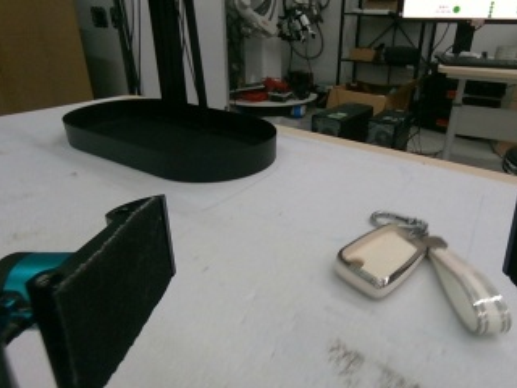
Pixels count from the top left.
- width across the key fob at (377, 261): 4.1 cm
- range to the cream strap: 18.9 cm
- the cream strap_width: 2.3 cm
